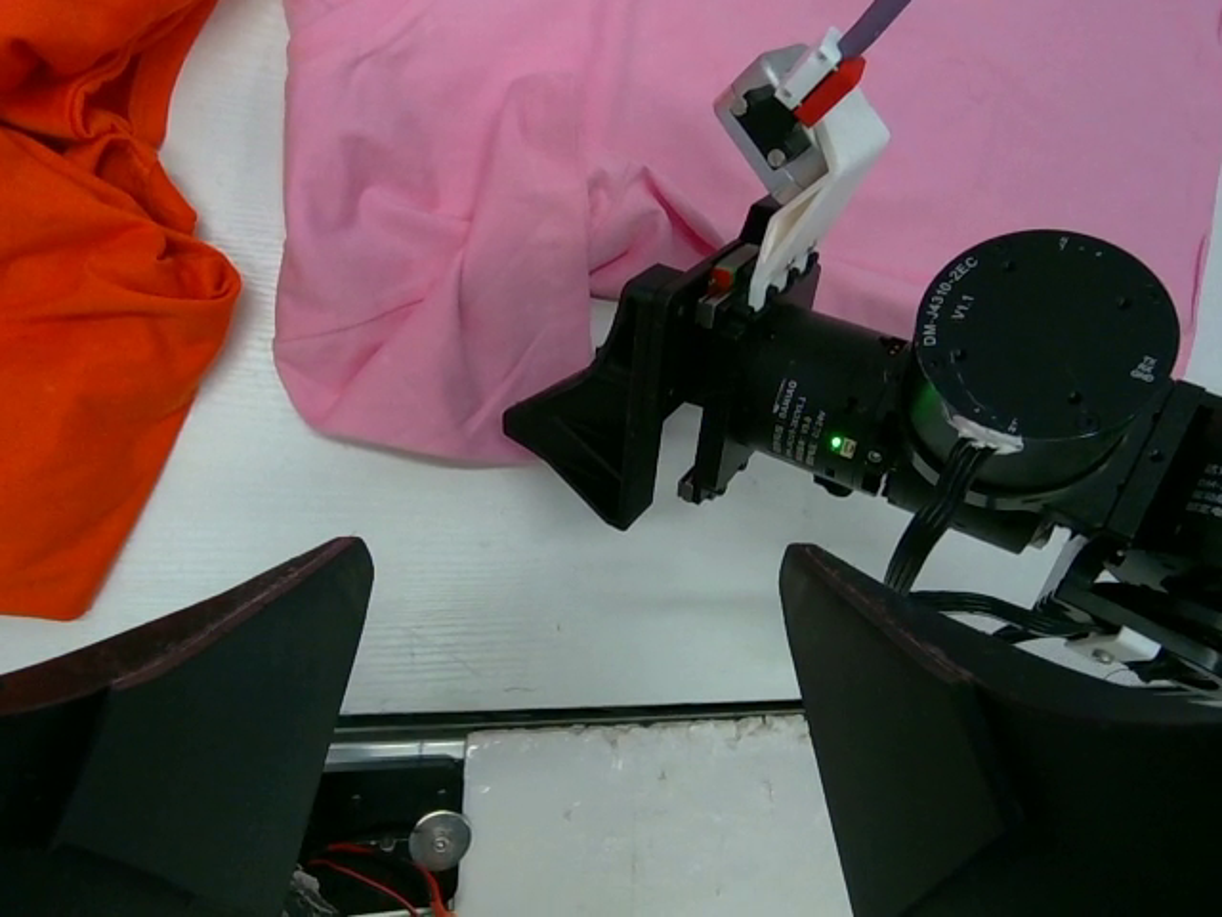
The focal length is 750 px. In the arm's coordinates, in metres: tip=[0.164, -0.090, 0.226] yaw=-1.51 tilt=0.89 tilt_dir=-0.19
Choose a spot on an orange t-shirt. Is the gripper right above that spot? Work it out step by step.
Orange t-shirt: at (117, 300)
Where the gripper would land: (454, 492)
Error right in the picture ≈ -0.130 m
Error up in the picture ≈ 0.076 m
Picture right, in the arm's axes = (cos(yaw), sin(yaw)) = (cos(-1.51), sin(-1.51)) = (0.061, -0.998)
Picture up, in the arm's axes = (-sin(yaw), cos(yaw)) = (0.998, 0.061)
Move = error right × picture right + error up × picture up = -0.130 × (0.061, -0.998) + 0.076 × (0.998, 0.061) = (0.068, 0.134) m
New position = tip + move = (0.164, -0.090) + (0.068, 0.134) = (0.232, 0.044) m
Distance to move = √(0.068² + 0.134²) = 0.150 m
Lined up (within 0.02 m)? 0.150 ≥ 0.02, so no
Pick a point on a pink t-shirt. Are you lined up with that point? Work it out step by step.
Pink t-shirt: at (499, 157)
Where the gripper would land: (454, 492)
Error right in the picture ≈ 0.017 m
Error up in the picture ≈ 0.153 m
Picture right, in the arm's axes = (cos(yaw), sin(yaw)) = (cos(-1.51), sin(-1.51)) = (0.061, -0.998)
Picture up, in the arm's axes = (-sin(yaw), cos(yaw)) = (0.998, 0.061)
Move = error right × picture right + error up × picture up = 0.017 × (0.061, -0.998) + 0.153 × (0.998, 0.061) = (0.154, -0.008) m
New position = tip + move = (0.164, -0.090) + (0.154, -0.008) = (0.318, -0.098) m
Distance to move = √(0.154² + (-0.008)²) = 0.154 m
Lined up (within 0.02 m)? 0.154 ≥ 0.02, so no
